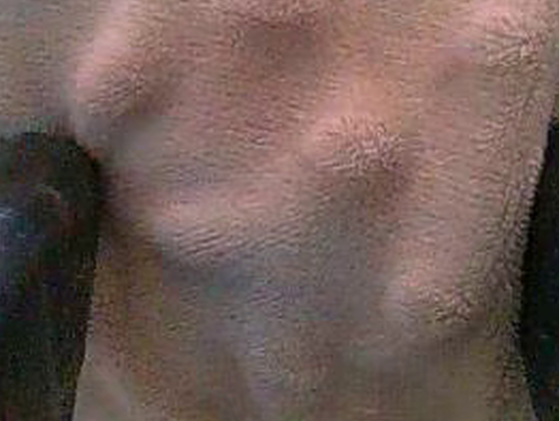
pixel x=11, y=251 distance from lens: 7 centimetres
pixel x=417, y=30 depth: 9 centimetres
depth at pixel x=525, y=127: 9 centimetres
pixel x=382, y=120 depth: 9 centimetres
